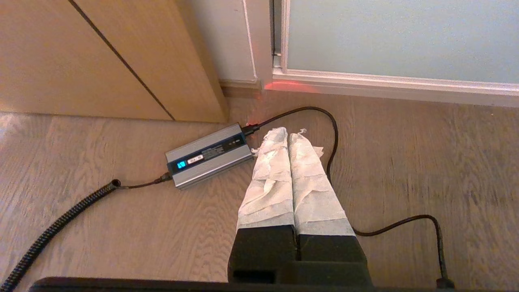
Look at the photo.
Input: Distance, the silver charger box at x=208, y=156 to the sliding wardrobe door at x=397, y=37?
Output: 54.3 cm
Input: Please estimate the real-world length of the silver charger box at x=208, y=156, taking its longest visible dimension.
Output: 22.3 cm
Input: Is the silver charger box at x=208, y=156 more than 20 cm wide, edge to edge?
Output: no
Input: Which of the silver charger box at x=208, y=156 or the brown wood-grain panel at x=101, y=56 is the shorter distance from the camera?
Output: the brown wood-grain panel
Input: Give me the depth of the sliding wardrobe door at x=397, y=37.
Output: 60.3 cm
